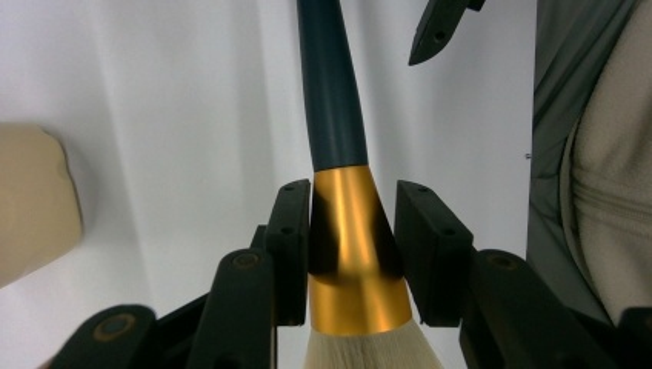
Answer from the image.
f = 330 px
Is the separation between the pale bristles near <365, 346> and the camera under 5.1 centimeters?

no

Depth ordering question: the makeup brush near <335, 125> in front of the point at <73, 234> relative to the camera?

yes

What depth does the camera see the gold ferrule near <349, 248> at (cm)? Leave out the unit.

7.8

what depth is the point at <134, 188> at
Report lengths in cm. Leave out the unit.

20.3

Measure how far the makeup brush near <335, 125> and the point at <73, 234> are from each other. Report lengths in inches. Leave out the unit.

7.7

